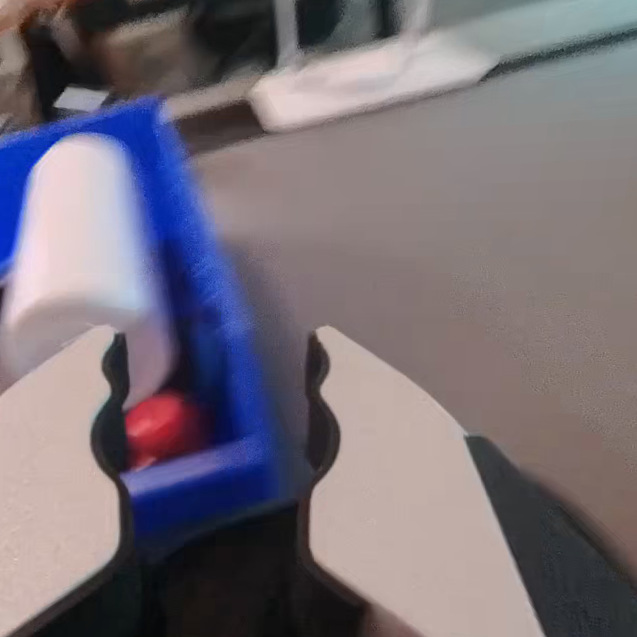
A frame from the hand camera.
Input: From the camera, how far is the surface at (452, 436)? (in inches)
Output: I'd estimate 3.8 inches.
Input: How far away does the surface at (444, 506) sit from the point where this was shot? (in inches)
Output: About 3.2 inches.
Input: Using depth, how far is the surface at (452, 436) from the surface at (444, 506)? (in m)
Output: It comes to 0.017 meters.
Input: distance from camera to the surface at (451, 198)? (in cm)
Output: The camera is 44.3 centimeters from the surface at (451, 198).
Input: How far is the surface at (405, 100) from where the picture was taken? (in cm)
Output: Depth: 60.0 centimeters.
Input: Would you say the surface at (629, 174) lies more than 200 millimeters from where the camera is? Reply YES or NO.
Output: YES
